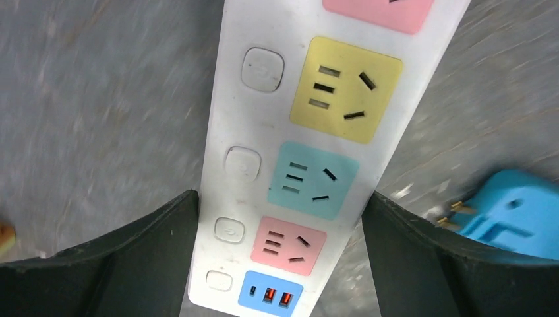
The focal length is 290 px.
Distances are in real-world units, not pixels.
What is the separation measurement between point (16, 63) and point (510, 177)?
252 millimetres

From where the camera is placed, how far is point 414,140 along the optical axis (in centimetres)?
14.5

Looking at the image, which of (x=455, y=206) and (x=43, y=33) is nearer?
(x=43, y=33)

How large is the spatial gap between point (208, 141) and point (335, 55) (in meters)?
0.059

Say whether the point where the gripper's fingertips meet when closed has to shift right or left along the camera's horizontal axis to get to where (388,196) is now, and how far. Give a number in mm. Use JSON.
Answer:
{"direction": "right", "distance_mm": 62}

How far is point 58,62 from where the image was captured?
0.458 feet

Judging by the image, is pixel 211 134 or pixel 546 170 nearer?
pixel 211 134

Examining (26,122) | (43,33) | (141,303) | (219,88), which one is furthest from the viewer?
(26,122)

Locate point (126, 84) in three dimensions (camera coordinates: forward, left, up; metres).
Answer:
(0.143, 0.080, 0.037)

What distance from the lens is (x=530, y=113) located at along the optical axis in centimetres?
13.3

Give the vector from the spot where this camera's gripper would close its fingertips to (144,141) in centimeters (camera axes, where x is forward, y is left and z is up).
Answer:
(0.9, 7.6, 2.8)

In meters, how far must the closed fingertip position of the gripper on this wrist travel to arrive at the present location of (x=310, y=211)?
0.026

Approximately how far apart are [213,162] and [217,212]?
2.6 centimetres

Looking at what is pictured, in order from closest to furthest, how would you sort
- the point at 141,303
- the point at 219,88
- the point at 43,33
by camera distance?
the point at 141,303, the point at 219,88, the point at 43,33

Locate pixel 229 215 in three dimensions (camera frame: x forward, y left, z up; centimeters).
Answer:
(13.2, 2.5, -2.6)

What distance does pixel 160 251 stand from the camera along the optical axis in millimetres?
96

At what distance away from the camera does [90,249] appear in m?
0.075

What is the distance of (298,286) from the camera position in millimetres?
151

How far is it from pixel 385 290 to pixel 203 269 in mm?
92

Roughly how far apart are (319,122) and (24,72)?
0.153 meters

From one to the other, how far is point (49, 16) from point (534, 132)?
0.236m

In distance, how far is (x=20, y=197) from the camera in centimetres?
18.8

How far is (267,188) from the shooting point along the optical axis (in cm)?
12.4

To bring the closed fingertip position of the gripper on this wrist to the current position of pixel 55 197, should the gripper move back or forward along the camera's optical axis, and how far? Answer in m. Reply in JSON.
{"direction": "forward", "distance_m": 0.036}

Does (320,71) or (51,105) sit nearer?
(320,71)

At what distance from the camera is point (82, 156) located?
167 mm

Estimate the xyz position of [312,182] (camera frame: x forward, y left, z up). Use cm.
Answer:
(12.1, -1.2, -1.0)
